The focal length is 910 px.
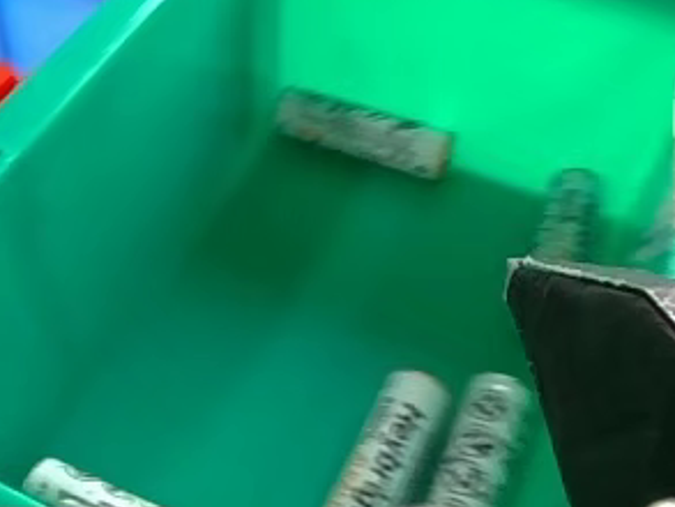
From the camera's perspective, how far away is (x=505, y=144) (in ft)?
0.868

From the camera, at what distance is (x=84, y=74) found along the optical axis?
0.571 feet

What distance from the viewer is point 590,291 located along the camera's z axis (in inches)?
3.46

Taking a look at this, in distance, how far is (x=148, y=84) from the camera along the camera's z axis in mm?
200

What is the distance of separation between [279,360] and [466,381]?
0.045 meters

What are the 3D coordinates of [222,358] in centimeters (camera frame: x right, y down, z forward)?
(-2.9, 2.6, 22.4)

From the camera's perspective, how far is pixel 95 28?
184mm

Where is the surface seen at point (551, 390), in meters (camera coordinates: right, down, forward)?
(0.021, 0.014, 0.098)

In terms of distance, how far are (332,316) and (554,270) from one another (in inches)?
5.62

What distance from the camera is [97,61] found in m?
0.177

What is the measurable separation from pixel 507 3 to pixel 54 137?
12.4 cm

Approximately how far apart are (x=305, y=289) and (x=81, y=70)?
9.1 centimetres

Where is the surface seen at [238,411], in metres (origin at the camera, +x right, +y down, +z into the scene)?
(-0.023, 0.037, 0.214)

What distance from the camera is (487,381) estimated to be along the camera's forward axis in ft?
0.704

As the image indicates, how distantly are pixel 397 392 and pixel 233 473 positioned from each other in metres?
0.041

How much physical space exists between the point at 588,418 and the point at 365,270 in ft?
0.525

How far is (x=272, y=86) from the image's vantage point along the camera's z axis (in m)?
0.276

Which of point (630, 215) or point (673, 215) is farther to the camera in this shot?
point (630, 215)

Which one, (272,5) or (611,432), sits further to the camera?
(272,5)

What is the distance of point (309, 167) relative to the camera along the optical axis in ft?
0.895

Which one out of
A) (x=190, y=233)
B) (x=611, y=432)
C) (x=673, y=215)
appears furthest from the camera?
(x=190, y=233)

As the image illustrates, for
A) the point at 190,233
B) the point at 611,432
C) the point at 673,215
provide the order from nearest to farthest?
the point at 611,432 → the point at 673,215 → the point at 190,233
